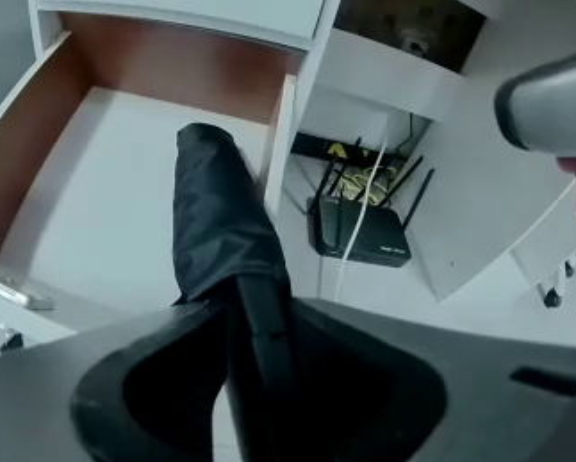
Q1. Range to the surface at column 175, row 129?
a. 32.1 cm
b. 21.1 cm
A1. a. 32.1 cm

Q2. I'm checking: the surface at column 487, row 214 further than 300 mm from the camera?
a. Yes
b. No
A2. a. Yes

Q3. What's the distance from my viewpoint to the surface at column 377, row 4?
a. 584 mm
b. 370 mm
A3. a. 584 mm

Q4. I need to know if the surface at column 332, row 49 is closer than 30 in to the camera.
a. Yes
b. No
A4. a. Yes

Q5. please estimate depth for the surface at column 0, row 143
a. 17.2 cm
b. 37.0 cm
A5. a. 17.2 cm

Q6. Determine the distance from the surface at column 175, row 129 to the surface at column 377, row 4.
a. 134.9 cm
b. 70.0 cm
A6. b. 70.0 cm

